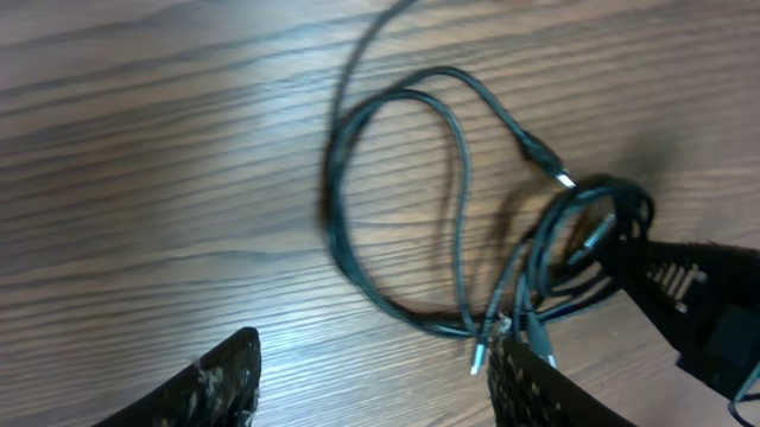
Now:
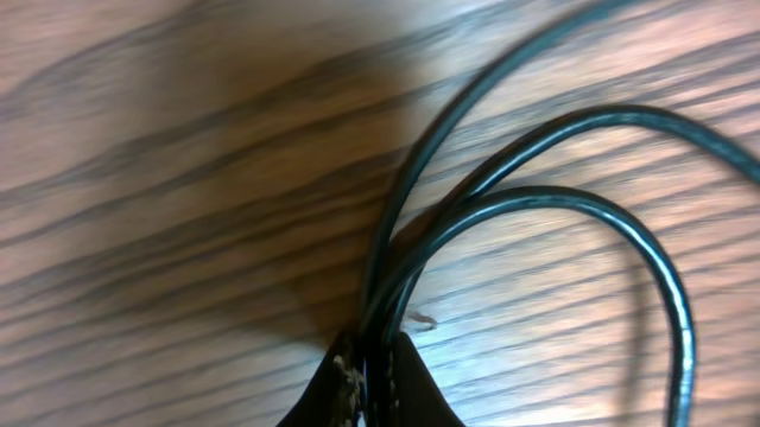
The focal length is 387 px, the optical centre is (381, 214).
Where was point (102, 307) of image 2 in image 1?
[169, 132]
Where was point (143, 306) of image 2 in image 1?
[192, 133]
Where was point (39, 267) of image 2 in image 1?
[140, 104]
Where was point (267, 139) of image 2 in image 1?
[268, 54]
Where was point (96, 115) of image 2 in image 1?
[188, 30]
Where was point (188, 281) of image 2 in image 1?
[218, 122]
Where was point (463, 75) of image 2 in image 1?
[354, 39]
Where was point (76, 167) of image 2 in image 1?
[172, 54]
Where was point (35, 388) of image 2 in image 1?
[119, 178]
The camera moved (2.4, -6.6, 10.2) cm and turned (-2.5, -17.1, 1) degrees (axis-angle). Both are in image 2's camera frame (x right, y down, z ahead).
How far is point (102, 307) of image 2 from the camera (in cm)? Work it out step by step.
Match in image 1: (169, 132)
Lens distortion: small
Without the rotation = (169, 132) rotated by (2.5, 17.1, -1) degrees = (299, 126)
Disparity in x = 299 - 102 = 197 px
Pixels from centre = 299 - 381 = -82 px
Depth = (focal length × move right - pixels from centre × move ahead) / disparity = (387 × 2.4 - (-82) × 10.2) / 197 = (928.8 - (-836.4)) / 197 = 1765.2 / 197 = 9.0 cm
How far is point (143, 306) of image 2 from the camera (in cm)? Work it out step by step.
Match in image 1: (192, 133)
Lens distortion: small
Without the rotation = (192, 133) rotated by (2.5, 17.1, -1) degrees = (318, 125)
Disparity in y = 125 - 306 = -181 px
Pixels from centre = 125 - 214 = -89 px
Depth = (focal length × move down - pixels from centre × move ahead) / disparity = (387 × (-6.6) - (-89) × 10.2) / (-181) = (-2554.2 - (-907.8)) / (-181) = -1646.4 / (-181) = 9.1 cm
